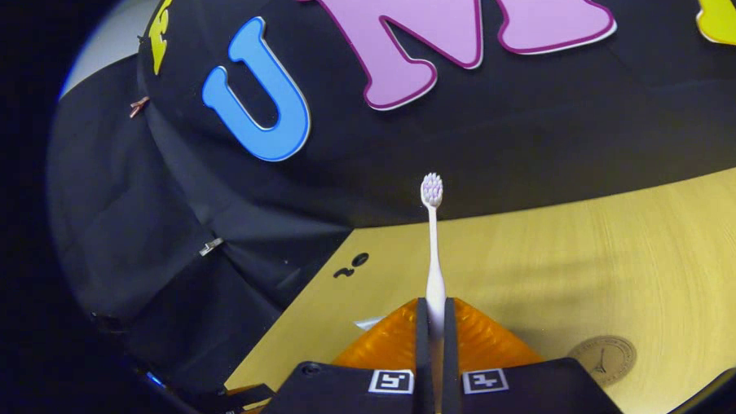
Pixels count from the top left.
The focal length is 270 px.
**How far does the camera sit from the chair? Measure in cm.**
Can't see any chair.

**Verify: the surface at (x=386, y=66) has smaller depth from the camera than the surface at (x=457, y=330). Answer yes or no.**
No.

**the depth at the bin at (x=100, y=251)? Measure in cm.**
Bin not visible.

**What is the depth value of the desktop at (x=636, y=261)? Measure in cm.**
21.3 centimetres.

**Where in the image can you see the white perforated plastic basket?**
No white perforated plastic basket in this image.

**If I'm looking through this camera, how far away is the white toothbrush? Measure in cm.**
15.4 centimetres.

